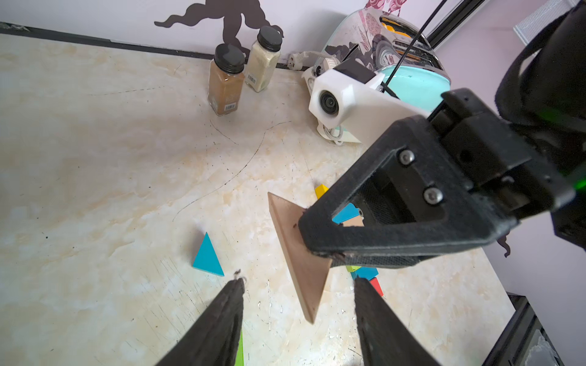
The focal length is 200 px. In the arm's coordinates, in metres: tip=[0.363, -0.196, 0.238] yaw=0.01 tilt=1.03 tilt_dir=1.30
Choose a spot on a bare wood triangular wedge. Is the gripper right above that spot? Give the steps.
Bare wood triangular wedge: pixel (301, 253)
Going straight down, the gripper lands at: (294, 291)
Error right in the image ≈ -0.002 m
Error up in the image ≈ 0.013 m
Image right, in the arm's axes = (cos(yaw), sin(yaw)) = (cos(0.01), sin(0.01)) = (1.000, 0.010)
Image up, in the arm's axes = (-sin(yaw), cos(yaw)) = (-0.010, 1.000)
Move = error right · image right + error up · image up = -0.002 · (1.000, 0.010) + 0.013 · (-0.010, 1.000) = (-0.002, 0.013) m
Target = tip + move = (0.363, -0.196) + (-0.002, 0.013) = (0.361, -0.183) m
Distance to move = √((-0.002)² + 0.013²) = 0.013 m
Lined up (within 0.02 m)? 0.013 < 0.02, so yes
